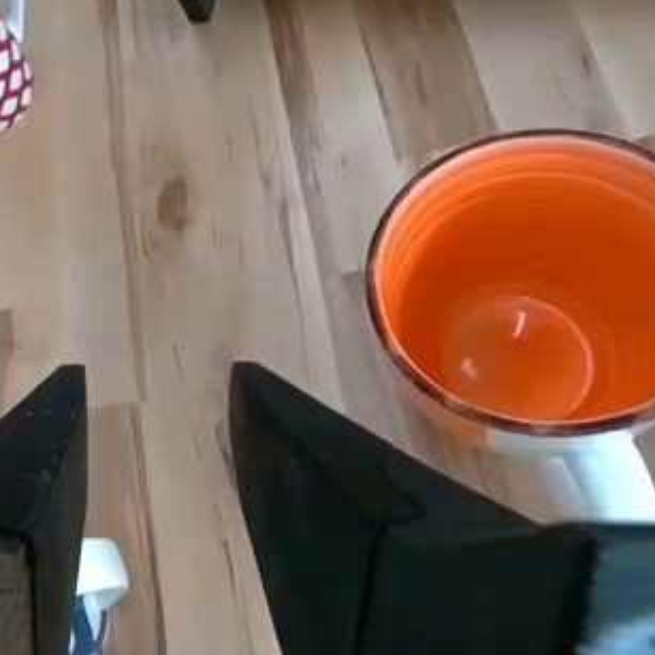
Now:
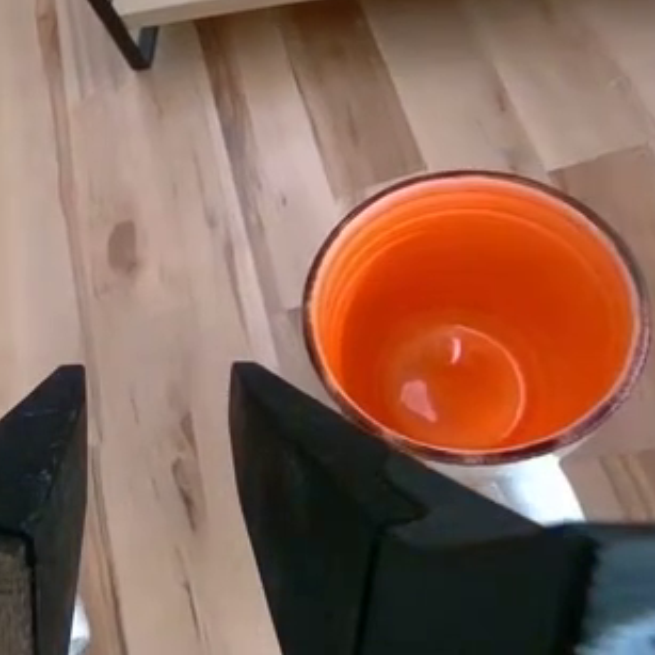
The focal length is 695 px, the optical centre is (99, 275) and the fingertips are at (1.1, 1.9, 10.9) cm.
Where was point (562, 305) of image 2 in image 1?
[648, 275]
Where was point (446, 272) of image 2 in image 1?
[520, 238]
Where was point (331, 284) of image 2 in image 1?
[396, 246]
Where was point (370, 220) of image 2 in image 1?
[440, 181]
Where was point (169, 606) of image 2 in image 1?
[206, 563]
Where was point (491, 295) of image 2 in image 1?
[566, 264]
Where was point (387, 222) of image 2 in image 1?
[458, 184]
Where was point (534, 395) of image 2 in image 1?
[607, 371]
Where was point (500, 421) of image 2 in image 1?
[569, 394]
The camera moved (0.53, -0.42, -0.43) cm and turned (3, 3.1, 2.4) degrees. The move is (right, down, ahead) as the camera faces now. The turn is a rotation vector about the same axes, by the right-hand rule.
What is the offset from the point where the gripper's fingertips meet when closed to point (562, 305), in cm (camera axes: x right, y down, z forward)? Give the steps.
In image 1: (648, 275)
Lens distortion: small
With the camera's turn undone = (648, 275) rotated by (-3, -3.1, -2.4) degrees = (590, 289)
Disparity in x = 590 − 562 = 28 px
Pixels from centre = 590 − 99 = 491 px
Depth = (focal length × move right − pixels from centre × move ahead) / disparity = (695 × 0.53 − 491 × (-0.43)) / 28 = (368.35 − (-211.13)) / 28 = 579.48 / 28 = 20.7 cm
Right of the camera ≈ 14.0 cm
Down from the camera ≈ 0.9 cm
From the fingertips = (right, down, depth) − fingertips = (14.0, 0.9, 20.7) − (1.1, 1.9, 10.9) = (12.9, -1.0, 9.8) cm
Between the fingers? no
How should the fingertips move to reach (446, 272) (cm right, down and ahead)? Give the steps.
In image 1: (520, 238)
Lens distortion: small
With the camera's turn undone = (520, 238) rotated by (-3, -3.1, -2.4) degrees = (468, 259)
Disparity in x = 468 − 446 = 22 px
Pixels from centre = 468 − 99 = 369 px
Depth = (focal length × move right − pixels from centre × move ahead) / disparity = (695 × 0.53 − 369 × (-0.43)) / 22 = (368.35 − (-158.67)) / 22 = 527.02 / 22 = 24.0 cm
Right of the camera = (x − centre x) × depth / focal length = (446 − 99) × 24.0 / 695 = 12.0 cm
Down from the camera = (y − centre y) × depth / focal length = (272 − 275) × 24.0 / 695 = -0.1 cm
From the fingertips = (right, down, depth) − fingertips = (12.0, -0.1, 24.0) − (1.1, 1.9, 10.9) = (10.9, -2.0, 13.1) cm
Between the fingers? no
